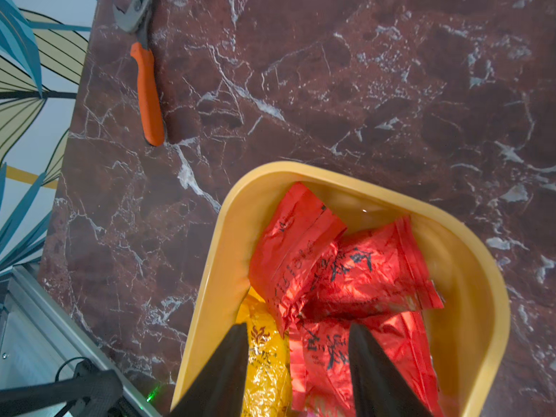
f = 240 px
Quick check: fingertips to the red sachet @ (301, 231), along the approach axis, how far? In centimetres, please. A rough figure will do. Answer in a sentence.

The gripper's remaining advance to be level with the red sachet @ (301, 231) is 7 cm.

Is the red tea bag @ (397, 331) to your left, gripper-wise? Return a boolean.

False

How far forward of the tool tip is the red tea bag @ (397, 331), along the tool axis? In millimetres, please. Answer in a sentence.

Looking down the gripper's axis, the fingertips are behind the red tea bag @ (397, 331) by 26 mm.

